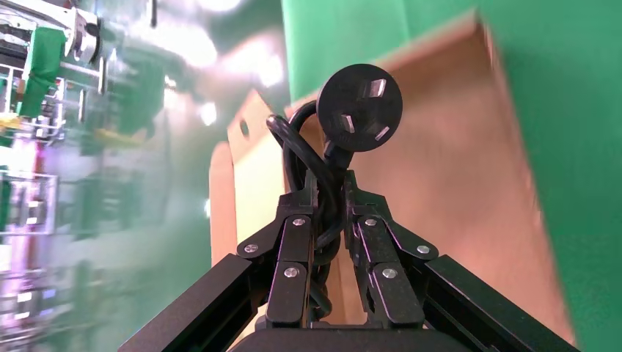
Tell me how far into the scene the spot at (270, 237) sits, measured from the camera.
11.6 cm.
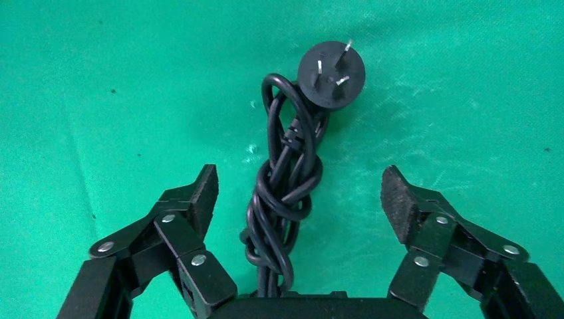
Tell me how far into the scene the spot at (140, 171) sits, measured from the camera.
21.7 cm.
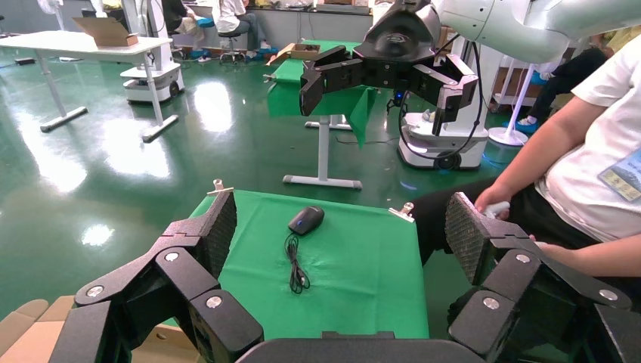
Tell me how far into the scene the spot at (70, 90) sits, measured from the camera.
369.2 cm.
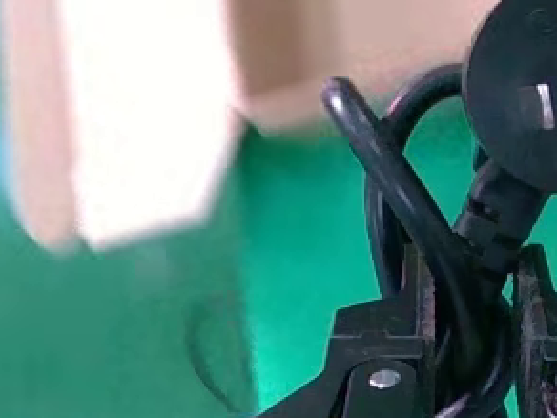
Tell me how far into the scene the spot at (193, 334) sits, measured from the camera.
129.6 cm.
